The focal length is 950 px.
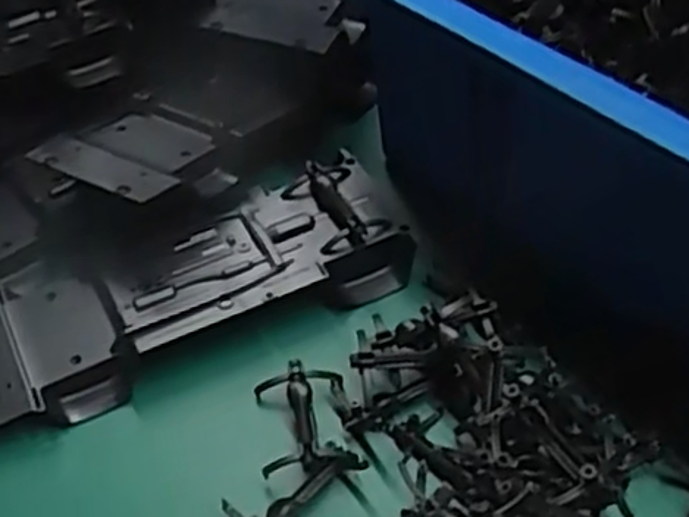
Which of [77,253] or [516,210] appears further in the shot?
[516,210]

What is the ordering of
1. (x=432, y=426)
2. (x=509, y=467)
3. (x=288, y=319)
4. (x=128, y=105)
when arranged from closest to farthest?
1. (x=509, y=467)
2. (x=432, y=426)
3. (x=288, y=319)
4. (x=128, y=105)

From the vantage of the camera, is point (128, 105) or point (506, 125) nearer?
point (506, 125)

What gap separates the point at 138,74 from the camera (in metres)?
0.477

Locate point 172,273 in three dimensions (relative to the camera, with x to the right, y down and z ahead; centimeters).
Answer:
(-7.3, 0.7, 40.4)

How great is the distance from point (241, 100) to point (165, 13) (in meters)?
0.066

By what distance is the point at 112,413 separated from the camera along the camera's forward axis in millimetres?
380

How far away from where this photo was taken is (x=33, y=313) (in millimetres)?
403

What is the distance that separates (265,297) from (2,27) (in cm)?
21.0

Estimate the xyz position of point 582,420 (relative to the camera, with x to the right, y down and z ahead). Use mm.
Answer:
(89, 61, 356)

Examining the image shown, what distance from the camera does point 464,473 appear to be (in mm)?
340

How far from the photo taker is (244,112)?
45.7 centimetres

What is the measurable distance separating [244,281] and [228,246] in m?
0.024

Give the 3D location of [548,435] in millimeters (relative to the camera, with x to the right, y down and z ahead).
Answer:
(70, 60, 324)

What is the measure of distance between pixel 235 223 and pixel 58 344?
0.093 meters

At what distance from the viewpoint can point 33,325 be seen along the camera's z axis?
39.7 centimetres

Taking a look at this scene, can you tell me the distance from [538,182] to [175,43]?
19.4 centimetres

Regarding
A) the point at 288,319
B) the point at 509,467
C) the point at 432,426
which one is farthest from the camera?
the point at 288,319

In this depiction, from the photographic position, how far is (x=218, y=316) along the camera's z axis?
1.284 feet

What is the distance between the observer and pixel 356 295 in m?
0.420

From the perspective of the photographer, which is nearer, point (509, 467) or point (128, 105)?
point (509, 467)

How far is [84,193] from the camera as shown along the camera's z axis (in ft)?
1.457

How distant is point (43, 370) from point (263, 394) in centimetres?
8.9
